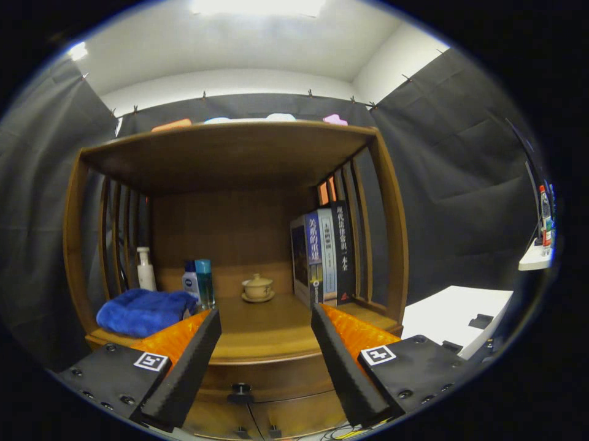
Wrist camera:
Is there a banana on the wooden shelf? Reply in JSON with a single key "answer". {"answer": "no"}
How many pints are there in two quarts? There are four pints in two quarts.
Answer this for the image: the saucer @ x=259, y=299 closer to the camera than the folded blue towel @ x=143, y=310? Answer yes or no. no
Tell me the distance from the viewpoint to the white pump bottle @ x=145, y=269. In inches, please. The estimated depth of the white pump bottle @ x=145, y=269 from the camera is 15.2 inches.
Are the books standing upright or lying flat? The books are standing upright.
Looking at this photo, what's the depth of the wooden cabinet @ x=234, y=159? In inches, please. From the viewpoint of this photo, the wooden cabinet @ x=234, y=159 is 14.8 inches away.
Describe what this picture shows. A two-jawed gripper faces a wooden cabinet holding a blue towel, some bottles, a small lidded cup and a few books, with dark fabric hung around it.
